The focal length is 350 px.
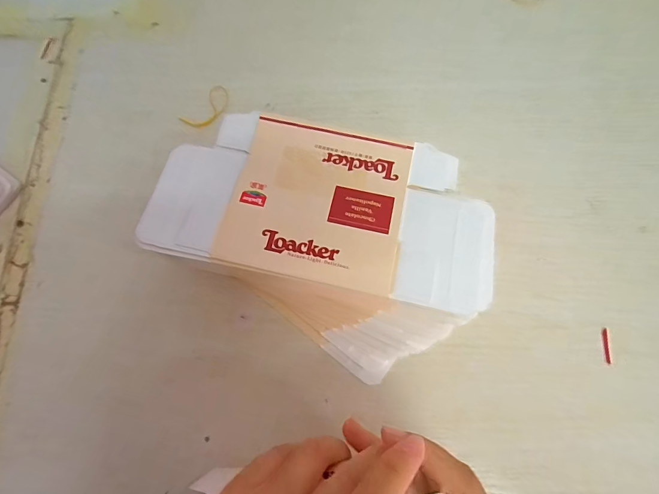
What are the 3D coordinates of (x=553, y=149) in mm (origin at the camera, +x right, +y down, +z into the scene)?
(189, -82, 299)

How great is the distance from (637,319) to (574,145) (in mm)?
145

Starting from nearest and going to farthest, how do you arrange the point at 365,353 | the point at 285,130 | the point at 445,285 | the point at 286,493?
the point at 286,493
the point at 445,285
the point at 285,130
the point at 365,353

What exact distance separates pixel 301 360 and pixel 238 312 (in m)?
0.06

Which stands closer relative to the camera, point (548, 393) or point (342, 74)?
point (548, 393)

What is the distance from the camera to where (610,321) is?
0.26 meters

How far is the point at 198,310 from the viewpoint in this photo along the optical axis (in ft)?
0.86

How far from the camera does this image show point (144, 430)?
242mm

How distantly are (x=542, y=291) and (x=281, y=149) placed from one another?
0.21m

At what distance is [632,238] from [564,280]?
0.223 ft

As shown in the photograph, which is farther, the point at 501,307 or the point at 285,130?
the point at 501,307

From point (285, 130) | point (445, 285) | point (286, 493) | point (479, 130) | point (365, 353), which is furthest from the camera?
point (479, 130)

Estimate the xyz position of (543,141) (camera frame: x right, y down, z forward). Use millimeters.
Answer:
(182, -90, 301)

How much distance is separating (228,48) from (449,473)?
36.1 centimetres

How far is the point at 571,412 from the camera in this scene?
0.24 m

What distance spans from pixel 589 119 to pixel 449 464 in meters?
0.30

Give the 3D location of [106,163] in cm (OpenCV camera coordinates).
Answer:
(-18.3, -6.9, 29.1)

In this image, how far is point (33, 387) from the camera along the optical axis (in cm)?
24.9

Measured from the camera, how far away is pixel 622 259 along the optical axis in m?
0.27

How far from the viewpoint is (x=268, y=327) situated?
260 mm

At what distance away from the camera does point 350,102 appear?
31.8 cm

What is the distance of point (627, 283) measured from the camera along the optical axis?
10.35 inches
